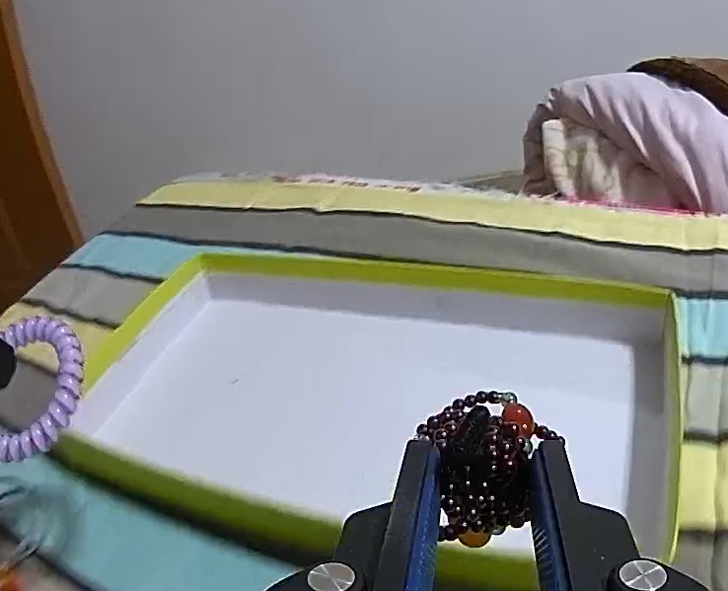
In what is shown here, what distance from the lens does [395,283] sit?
32.3cm

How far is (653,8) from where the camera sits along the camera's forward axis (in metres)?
1.18

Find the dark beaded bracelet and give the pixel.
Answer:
(487, 470)

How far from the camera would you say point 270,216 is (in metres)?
0.46

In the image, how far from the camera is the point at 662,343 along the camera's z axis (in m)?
0.27

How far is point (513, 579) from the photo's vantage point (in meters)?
0.18

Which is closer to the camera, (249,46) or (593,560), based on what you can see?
(593,560)

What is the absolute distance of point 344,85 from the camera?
126.3 centimetres

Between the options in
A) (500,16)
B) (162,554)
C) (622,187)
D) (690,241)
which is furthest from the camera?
(500,16)

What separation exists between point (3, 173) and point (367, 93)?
2.541 ft

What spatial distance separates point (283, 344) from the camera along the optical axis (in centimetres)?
33.1

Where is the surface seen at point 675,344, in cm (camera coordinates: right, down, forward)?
(13.3, 2.1, 23.6)

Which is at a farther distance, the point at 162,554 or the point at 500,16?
the point at 500,16

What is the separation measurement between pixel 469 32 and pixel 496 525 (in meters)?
1.26

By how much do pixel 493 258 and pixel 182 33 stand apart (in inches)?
42.32

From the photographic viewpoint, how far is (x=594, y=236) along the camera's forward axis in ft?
1.20

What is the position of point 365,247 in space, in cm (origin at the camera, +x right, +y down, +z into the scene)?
(0.1, -3.2, 40.1)

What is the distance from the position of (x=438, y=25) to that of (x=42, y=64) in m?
0.89
